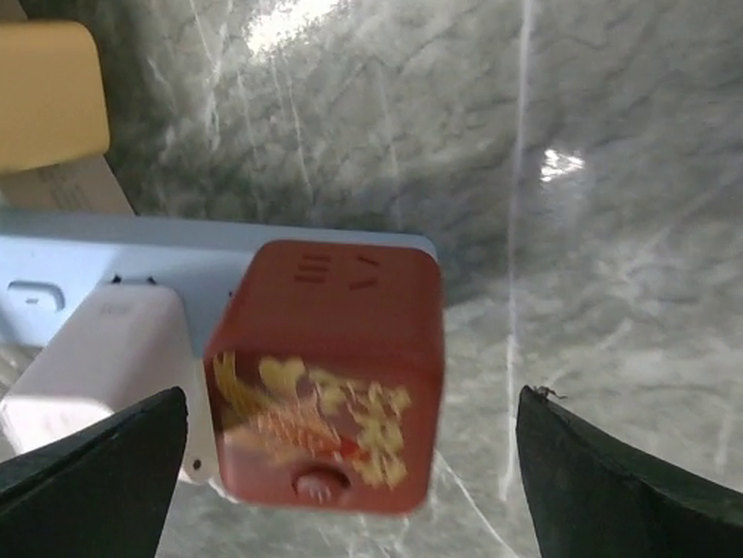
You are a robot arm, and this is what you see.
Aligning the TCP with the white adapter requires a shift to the left.
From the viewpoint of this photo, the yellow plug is 171 mm away.
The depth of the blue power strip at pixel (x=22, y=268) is 186 mm.
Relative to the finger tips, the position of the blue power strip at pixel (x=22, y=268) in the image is higher.
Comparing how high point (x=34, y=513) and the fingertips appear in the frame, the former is lower.
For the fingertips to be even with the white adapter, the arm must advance 16 mm.
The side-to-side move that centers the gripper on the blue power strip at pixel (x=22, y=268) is 109 mm to the left.
